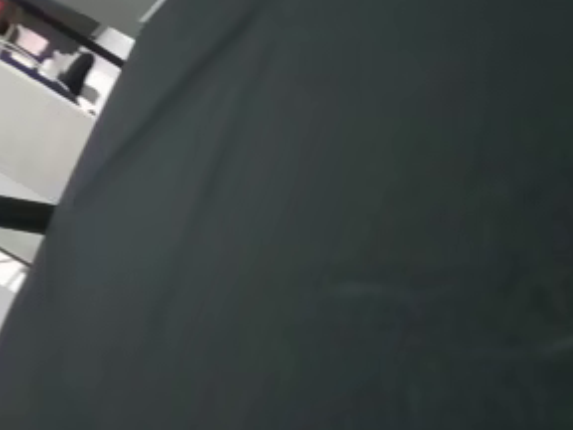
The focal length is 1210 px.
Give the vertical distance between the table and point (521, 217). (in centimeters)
Measured up from the table, point (521, 217) is at 0.0 cm.
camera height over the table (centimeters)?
The camera is 11.7 cm above the table.
